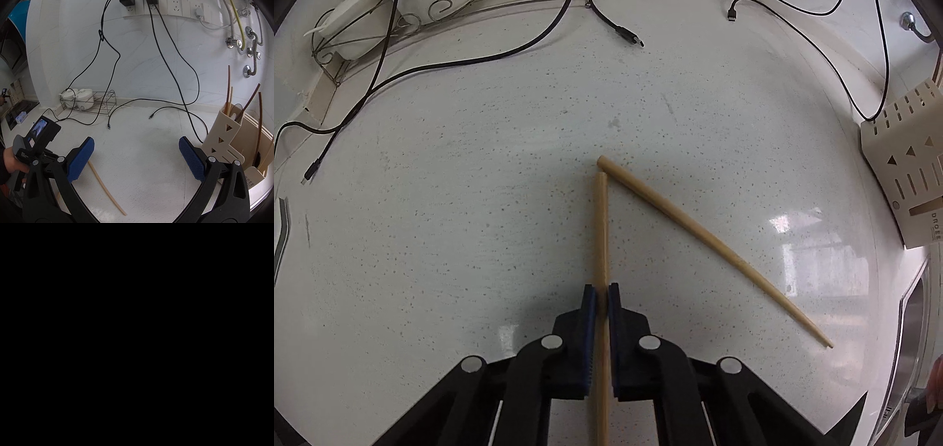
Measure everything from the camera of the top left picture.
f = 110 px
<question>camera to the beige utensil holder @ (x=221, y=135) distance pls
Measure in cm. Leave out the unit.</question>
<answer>15.8</answer>
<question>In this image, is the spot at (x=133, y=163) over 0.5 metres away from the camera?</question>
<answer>no</answer>
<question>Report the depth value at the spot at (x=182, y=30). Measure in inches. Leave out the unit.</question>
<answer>11.1</answer>
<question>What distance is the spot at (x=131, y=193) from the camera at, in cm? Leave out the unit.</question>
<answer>18.6</answer>
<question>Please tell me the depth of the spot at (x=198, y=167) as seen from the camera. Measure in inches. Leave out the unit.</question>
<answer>2.5</answer>
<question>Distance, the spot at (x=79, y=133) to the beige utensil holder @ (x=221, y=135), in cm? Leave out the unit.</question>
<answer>44.0</answer>
